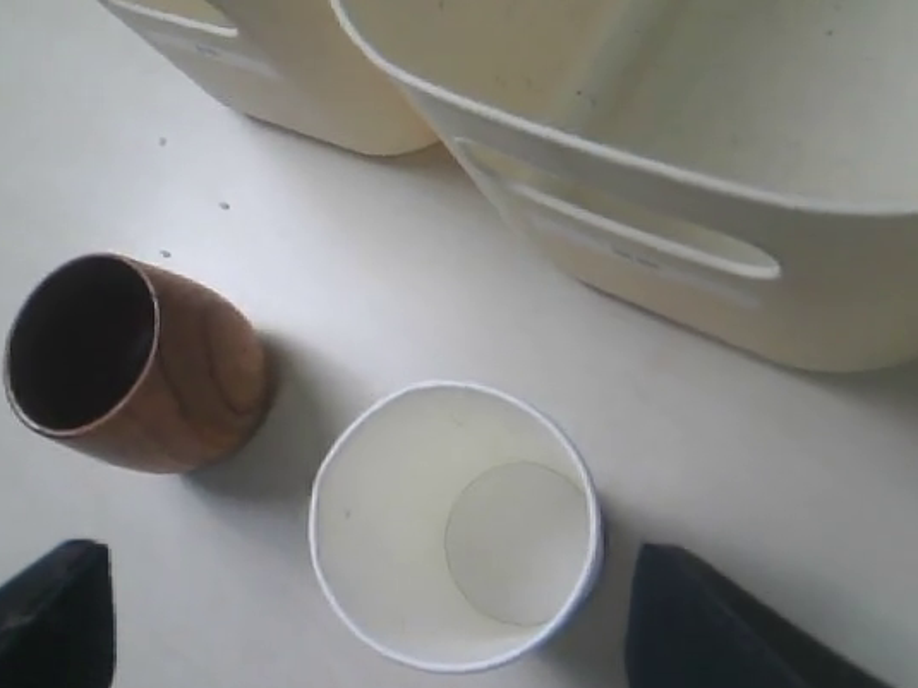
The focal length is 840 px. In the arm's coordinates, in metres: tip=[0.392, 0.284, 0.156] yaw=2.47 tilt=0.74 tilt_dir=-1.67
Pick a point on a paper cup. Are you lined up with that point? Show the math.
Paper cup: at (457, 531)
Where the gripper would land if lowered vertically: (607, 597)
Gap right in the picture: about -0.050 m
Gap up in the picture: about 0.021 m
Picture right, in the arm's axes = (cos(yaw), sin(yaw)) = (cos(2.47), sin(2.47)) = (-0.783, 0.622)
Picture up, in the arm's axes = (-sin(yaw), cos(yaw)) = (-0.622, -0.783)
Move = gap right * picture right + gap up * picture up = -0.050 * (-0.783, 0.622) + 0.021 * (-0.622, -0.783) = (0.026, -0.048) m
Target = tip + move = (0.392, 0.284) + (0.026, -0.048) = (0.418, 0.236) m
Length of the move = sqrt(0.026^2 + (-0.048)^2) = 0.055 m
Lined up (within 0.02 m)? 0.055 >= 0.02, so no
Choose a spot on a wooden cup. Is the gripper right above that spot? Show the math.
Wooden cup: at (91, 390)
Where the gripper would land if lowered vertically: (607, 597)
Gap right in the picture: about -0.185 m
Gap up in the picture: about 0.075 m
Picture right, in the arm's axes = (cos(yaw), sin(yaw)) = (cos(2.47), sin(2.47)) = (-0.783, 0.622)
Picture up, in the arm's axes = (-sin(yaw), cos(yaw)) = (-0.622, -0.783)
Move = gap right * picture right + gap up * picture up = -0.185 * (-0.783, 0.622) + 0.075 * (-0.622, -0.783) = (0.098, -0.174) m
Target = tip + move = (0.392, 0.284) + (0.098, -0.174) = (0.490, 0.110) m
Length of the move = sqrt(0.098^2 + (-0.174)^2) = 0.200 m
Lined up (within 0.02 m)? 0.200 >= 0.02, so no
